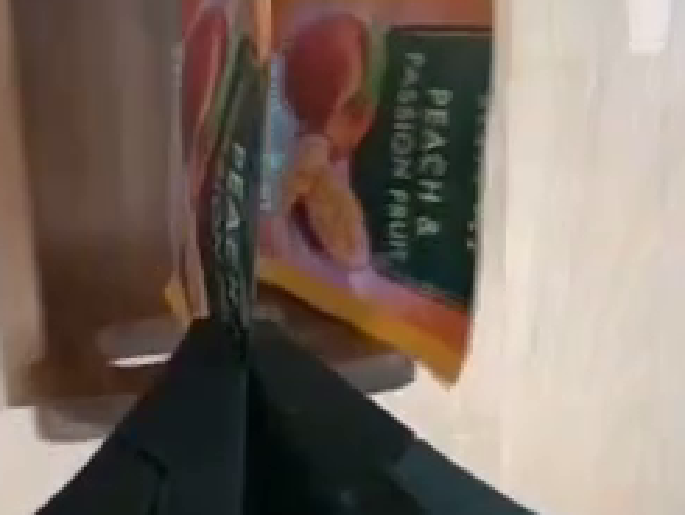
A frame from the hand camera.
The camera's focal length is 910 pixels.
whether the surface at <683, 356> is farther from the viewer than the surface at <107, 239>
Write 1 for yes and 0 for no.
1
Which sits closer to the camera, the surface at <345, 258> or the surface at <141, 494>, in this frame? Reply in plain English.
The nearer one is the surface at <141, 494>.
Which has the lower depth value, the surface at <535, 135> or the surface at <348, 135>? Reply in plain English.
The closer one is the surface at <348, 135>.
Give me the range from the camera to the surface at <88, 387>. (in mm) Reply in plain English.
148mm or so.
